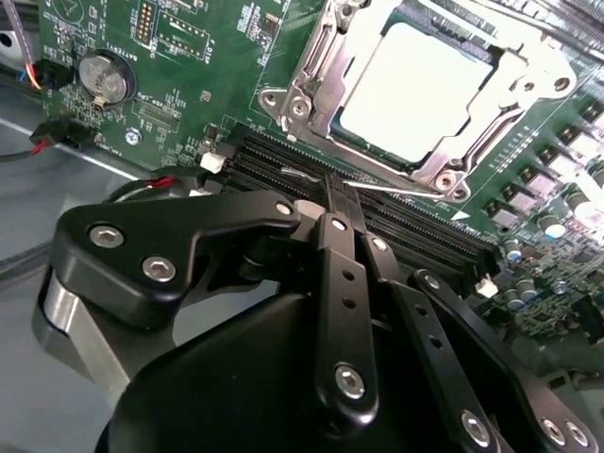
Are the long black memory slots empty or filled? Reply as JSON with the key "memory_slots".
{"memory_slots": "empty"}
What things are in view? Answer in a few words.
Black robot hand, green circuit board, CPU socket, memory slots, coin battery, cables
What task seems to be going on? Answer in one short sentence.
A robot hand seems to be working on the CPU socket of a computer motherboard.
Give me the depth of the point at pixel x=316, y=71. Answer in a sentence.
The depth is 0.139 m.
Which one's nearer, the cpu at pixel x=415, y=90 or the thin lever at pixel x=406, y=189? Answer in a sentence.
I'd say the cpu.
